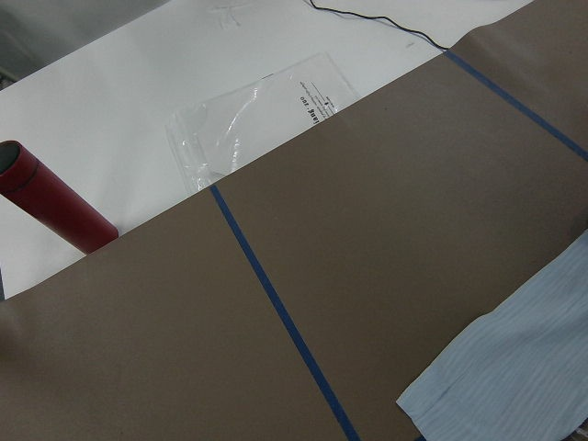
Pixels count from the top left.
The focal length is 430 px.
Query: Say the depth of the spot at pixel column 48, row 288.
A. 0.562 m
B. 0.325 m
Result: A
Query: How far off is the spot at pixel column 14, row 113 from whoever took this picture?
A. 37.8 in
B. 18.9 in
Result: A
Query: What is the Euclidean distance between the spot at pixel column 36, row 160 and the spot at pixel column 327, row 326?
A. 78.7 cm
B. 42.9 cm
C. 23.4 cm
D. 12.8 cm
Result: B
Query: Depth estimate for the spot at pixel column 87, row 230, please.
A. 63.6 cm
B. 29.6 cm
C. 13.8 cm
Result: A
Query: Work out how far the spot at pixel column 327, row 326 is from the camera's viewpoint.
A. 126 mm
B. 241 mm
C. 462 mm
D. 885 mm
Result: C
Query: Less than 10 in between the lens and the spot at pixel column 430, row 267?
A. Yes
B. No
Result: B
